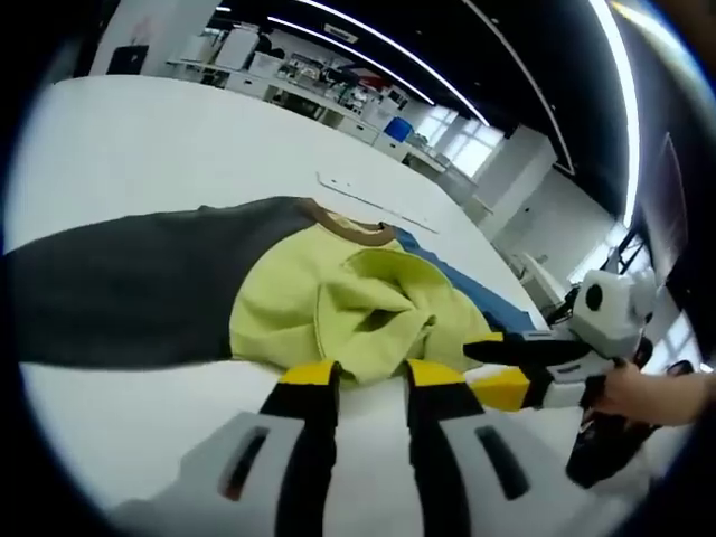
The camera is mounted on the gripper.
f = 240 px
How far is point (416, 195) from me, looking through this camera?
68.4 centimeters
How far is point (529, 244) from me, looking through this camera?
404.7 centimeters
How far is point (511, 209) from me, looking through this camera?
385.6 centimeters
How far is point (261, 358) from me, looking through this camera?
12.8 centimeters
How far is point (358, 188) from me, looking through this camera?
44.8 centimeters
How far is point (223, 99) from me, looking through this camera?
49.5 centimeters
